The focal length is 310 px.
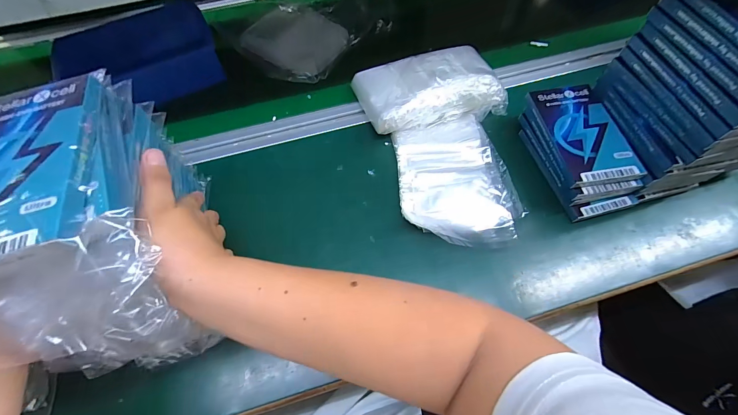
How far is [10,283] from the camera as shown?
184mm

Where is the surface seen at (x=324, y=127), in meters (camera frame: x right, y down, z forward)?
(-0.062, -0.112, 0.440)

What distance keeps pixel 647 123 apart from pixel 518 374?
314 millimetres

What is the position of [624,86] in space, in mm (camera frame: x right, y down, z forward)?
(277, -131, 341)

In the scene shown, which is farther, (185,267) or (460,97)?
(460,97)

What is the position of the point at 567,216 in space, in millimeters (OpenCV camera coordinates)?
(229, 10, 363)

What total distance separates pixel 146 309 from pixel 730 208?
59.3 centimetres

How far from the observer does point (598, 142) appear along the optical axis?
34.7cm

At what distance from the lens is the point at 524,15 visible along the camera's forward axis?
818mm

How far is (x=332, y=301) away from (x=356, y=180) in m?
0.21

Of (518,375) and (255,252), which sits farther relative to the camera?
(255,252)

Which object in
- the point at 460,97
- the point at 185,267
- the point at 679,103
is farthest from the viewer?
the point at 460,97

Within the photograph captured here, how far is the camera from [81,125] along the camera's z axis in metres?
0.21

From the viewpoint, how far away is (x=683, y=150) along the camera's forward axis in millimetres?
298

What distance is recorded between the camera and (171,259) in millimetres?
206

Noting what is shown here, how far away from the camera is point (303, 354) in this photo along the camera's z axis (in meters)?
0.20

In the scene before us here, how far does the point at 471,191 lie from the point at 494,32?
2.058 ft

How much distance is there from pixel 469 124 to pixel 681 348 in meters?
0.45

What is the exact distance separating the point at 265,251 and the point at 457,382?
0.750ft

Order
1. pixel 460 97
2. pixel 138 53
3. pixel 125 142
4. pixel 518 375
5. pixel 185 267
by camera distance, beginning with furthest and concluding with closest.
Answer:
1. pixel 138 53
2. pixel 460 97
3. pixel 125 142
4. pixel 185 267
5. pixel 518 375

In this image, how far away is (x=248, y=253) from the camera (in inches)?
13.11

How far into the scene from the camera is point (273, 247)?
342mm

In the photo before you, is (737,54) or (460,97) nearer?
(737,54)
